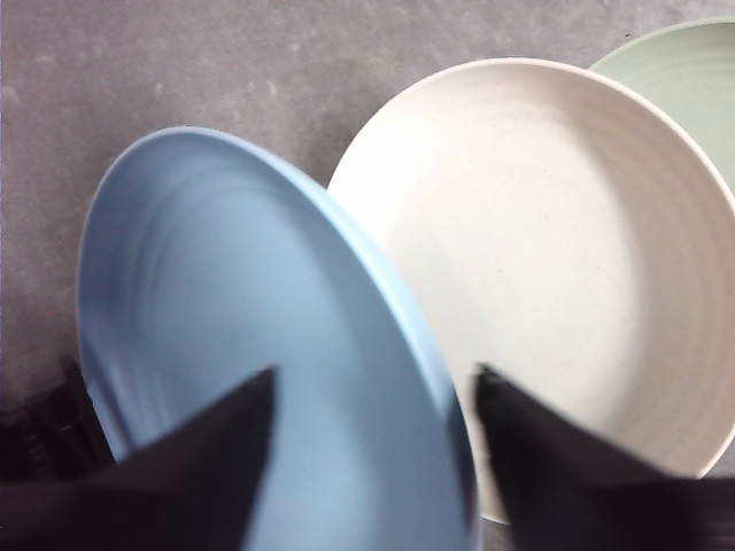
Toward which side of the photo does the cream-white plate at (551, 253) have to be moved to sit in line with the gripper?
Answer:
Left.
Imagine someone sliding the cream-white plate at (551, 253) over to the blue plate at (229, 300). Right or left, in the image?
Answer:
Left.
